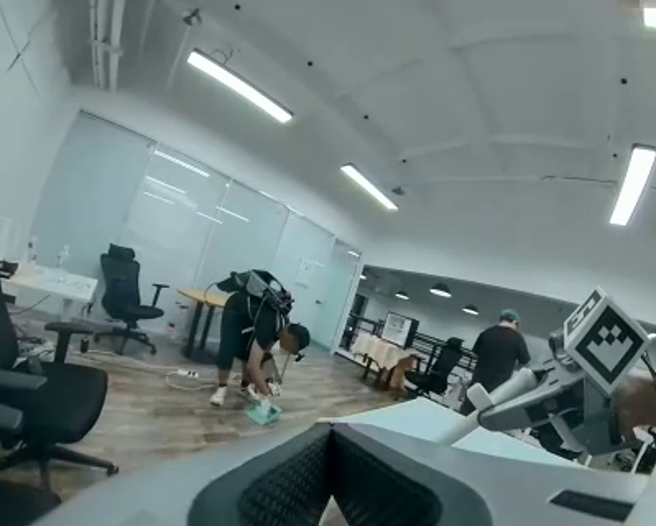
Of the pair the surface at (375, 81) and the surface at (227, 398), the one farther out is the surface at (375, 81).
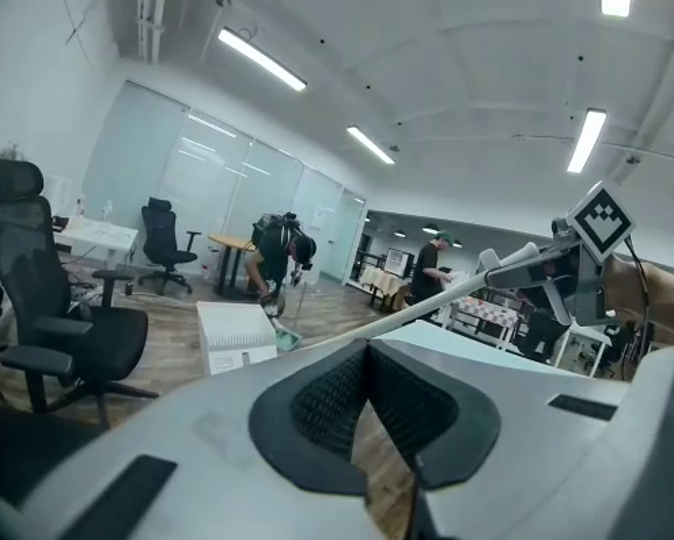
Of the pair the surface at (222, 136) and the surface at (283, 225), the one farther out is the surface at (222, 136).
